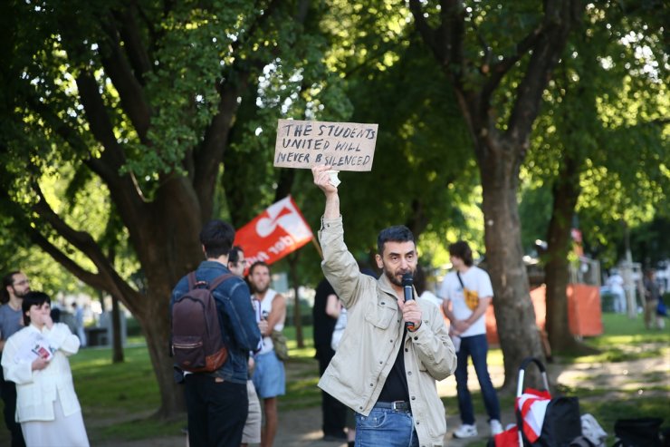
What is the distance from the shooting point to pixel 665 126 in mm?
21359

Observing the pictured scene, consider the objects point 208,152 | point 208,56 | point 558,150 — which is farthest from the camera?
point 558,150

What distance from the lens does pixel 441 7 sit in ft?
47.3

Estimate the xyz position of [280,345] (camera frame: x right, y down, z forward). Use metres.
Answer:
(-0.50, 1.12, 9.88)

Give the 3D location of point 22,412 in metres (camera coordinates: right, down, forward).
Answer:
(-2.62, 1.58, 9.02)

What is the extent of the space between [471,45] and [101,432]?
786cm

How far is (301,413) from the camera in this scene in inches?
592

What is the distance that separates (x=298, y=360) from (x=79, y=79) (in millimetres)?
14202

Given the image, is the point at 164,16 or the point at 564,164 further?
the point at 564,164

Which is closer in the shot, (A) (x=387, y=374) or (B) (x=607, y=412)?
(A) (x=387, y=374)

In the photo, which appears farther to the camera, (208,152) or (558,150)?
(558,150)

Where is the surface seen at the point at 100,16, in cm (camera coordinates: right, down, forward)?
(-281, -247, 1291)

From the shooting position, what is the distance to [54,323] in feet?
30.9

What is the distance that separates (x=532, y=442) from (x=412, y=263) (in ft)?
9.46

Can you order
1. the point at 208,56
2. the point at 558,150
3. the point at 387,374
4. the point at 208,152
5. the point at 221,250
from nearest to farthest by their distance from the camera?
the point at 387,374 → the point at 221,250 → the point at 208,56 → the point at 208,152 → the point at 558,150

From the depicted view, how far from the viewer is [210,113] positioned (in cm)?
1309

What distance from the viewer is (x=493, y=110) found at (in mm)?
15727

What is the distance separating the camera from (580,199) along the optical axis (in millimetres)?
23250

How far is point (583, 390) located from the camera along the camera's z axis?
15.6 metres

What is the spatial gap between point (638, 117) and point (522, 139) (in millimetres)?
6492

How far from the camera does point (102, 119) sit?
14594mm

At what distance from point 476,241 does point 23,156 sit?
21380 millimetres

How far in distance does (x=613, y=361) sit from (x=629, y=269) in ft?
87.0
